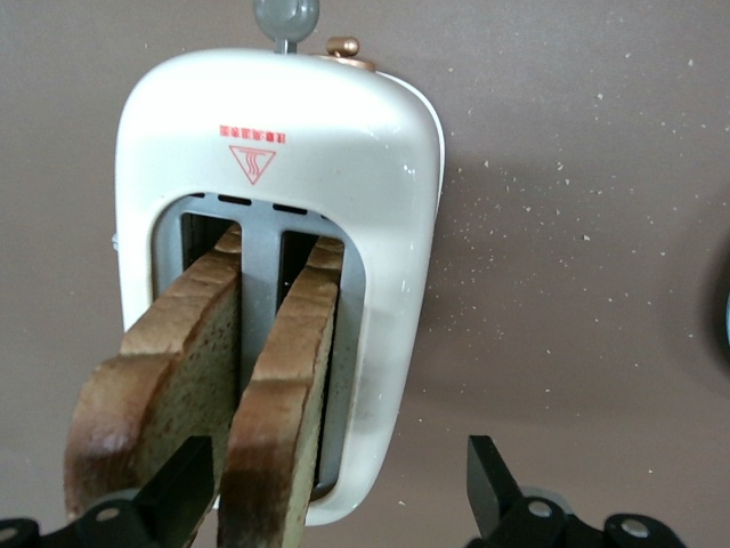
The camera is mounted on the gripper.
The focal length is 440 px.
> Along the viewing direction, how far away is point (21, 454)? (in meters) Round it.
Approximately 0.48 meters.
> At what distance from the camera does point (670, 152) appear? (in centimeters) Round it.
Approximately 28 centimeters.
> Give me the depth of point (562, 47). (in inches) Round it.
Approximately 11 inches.
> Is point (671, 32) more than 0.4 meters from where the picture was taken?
No.
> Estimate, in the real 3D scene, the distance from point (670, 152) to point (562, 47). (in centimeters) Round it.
Approximately 10 centimeters.
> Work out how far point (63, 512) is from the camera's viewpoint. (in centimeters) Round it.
Approximately 51 centimeters.
